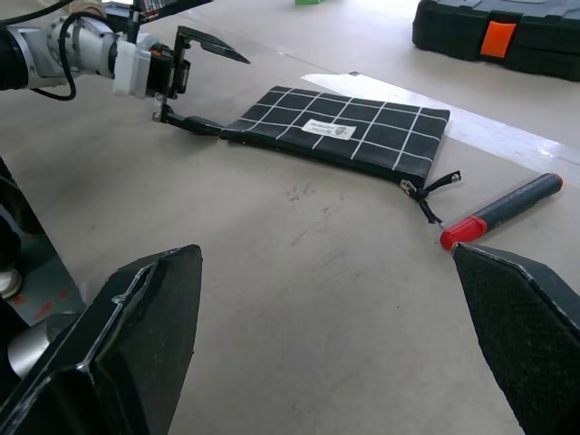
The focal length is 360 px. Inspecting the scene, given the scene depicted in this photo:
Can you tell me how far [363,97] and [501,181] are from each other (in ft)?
0.549

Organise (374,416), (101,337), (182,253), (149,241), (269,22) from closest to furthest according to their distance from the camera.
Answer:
(101,337), (182,253), (374,416), (149,241), (269,22)

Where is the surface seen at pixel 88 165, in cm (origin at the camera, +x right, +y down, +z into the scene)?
(-20.8, -5.5, 37.6)

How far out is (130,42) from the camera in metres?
0.326

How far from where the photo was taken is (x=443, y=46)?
43.9 cm

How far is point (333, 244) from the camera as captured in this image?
0.260 m

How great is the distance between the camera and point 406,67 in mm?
426

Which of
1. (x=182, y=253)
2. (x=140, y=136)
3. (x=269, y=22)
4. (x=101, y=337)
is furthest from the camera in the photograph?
(x=269, y=22)

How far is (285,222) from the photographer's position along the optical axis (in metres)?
0.280

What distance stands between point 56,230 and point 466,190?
345 mm

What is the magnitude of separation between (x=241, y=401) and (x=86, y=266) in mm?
169

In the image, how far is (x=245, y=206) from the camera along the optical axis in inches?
11.78

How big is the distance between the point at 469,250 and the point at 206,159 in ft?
0.969

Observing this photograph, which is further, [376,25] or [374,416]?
[376,25]

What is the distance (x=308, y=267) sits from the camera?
0.818ft

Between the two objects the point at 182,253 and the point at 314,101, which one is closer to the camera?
the point at 182,253

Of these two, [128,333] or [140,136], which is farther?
[140,136]

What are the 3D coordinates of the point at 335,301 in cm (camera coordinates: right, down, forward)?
(3.2, 5.4, 22.9)

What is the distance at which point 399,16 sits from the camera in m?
0.549

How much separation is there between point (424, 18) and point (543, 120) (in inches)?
7.66

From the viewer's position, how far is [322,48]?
1.604 feet

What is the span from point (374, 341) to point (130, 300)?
17.4 centimetres

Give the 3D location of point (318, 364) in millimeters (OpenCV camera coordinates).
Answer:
(19, 85, 204)
